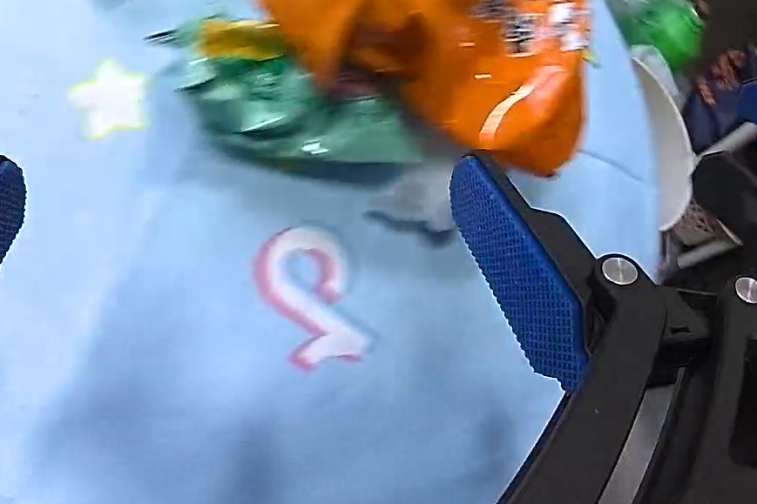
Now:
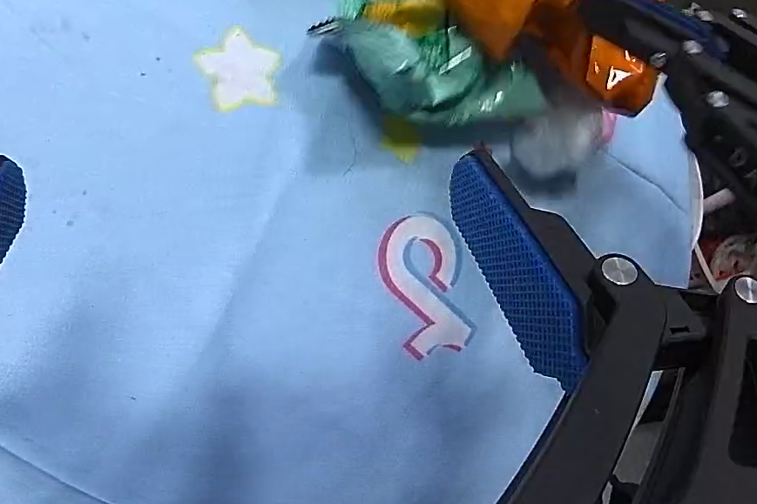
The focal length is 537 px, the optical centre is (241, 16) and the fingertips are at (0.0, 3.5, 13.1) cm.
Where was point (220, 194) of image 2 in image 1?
[95, 215]
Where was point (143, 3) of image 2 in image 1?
[21, 46]
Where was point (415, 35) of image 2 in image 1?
[249, 58]
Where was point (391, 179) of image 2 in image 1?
[265, 194]
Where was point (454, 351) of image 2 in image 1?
[350, 361]
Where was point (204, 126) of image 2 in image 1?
[78, 154]
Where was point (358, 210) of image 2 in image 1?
[232, 224]
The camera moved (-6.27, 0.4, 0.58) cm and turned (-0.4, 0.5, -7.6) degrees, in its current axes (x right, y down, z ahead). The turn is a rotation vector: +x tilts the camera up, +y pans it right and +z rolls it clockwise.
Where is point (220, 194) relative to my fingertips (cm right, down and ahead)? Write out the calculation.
Match in image 1: (95, 215)
Lens distortion: too large to triangulate
Depth: about 19.1 cm
Right of the camera: about -0.8 cm
Down from the camera: about 6.6 cm
From the fingertips = (right, down, depth) - fingertips = (-0.8, 6.6, 19.1) - (0.0, 3.5, 13.1) = (-0.8, 3.1, 6.0) cm
Between the fingers? no
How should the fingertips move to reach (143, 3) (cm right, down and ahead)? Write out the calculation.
Match in image 1: (21, 46)
Lens distortion: too large to triangulate
Depth: about 22.8 cm
Right of the camera = (x - centre x) * depth / focal length = (143 - 241) * 22.8 / 537 = -4.2 cm
Down from the camera = (y - centre y) * depth / focal length = (3 - 16) * 22.8 / 537 = -0.6 cm
From the fingertips = (right, down, depth) - fingertips = (-4.2, -0.6, 22.8) - (0.0, 3.5, 13.1) = (-4.2, -4.1, 9.7) cm
Between the fingers? no
